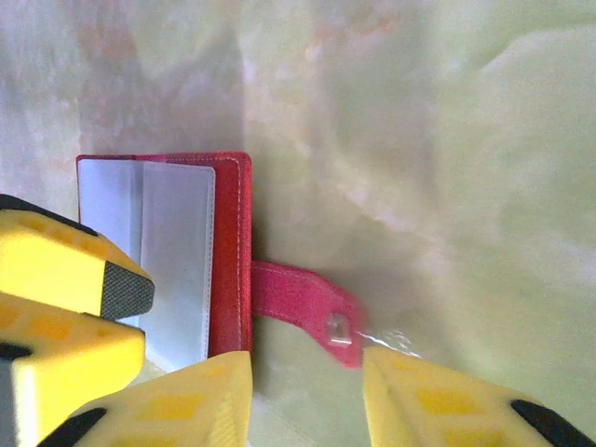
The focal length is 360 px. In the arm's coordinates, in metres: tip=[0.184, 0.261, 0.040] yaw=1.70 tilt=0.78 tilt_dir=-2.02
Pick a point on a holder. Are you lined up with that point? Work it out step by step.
Holder: at (228, 251)
Where the gripper would land if lowered straight down: (367, 334)
Offset right in the picture ≈ -0.050 m
Offset up in the picture ≈ 0.025 m
Picture right, in the arm's axes = (cos(yaw), sin(yaw)) = (cos(1.70), sin(1.70)) = (-0.129, 0.992)
Picture up, in the arm's axes = (-sin(yaw), cos(yaw)) = (-0.992, -0.129)
Move = offset right × picture right + offset up × picture up = -0.050 × (-0.129, 0.992) + 0.025 × (-0.992, -0.129) = (-0.018, -0.053) m
New position = tip + move = (0.184, 0.261) + (-0.018, -0.053) = (0.166, 0.208) m
Distance to move = √((-0.018)² + (-0.053)²) = 0.056 m
Lined up (within 0.02 m)? 0.056 ≥ 0.02, so no
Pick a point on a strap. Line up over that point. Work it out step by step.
Strap: at (307, 307)
Where the gripper would land if lowered straight down: (367, 334)
Offset right in the picture ≈ -0.024 m
Offset up in the picture ≈ 0.005 m
Picture right, in the arm's axes = (cos(yaw), sin(yaw)) = (cos(1.70), sin(1.70)) = (-0.129, 0.992)
Picture up, in the arm's axes = (-sin(yaw), cos(yaw)) = (-0.992, -0.129)
Move = offset right × picture right + offset up × picture up = -0.024 × (-0.129, 0.992) + 0.005 × (-0.992, -0.129) = (-0.002, -0.024) m
New position = tip + move = (0.184, 0.261) + (-0.002, -0.024) = (0.182, 0.237) m
Distance to move = √((-0.002)² + (-0.024)²) = 0.024 m
Lined up before the move (within 0.02 m)? 0.024 ≥ 0.02, so no
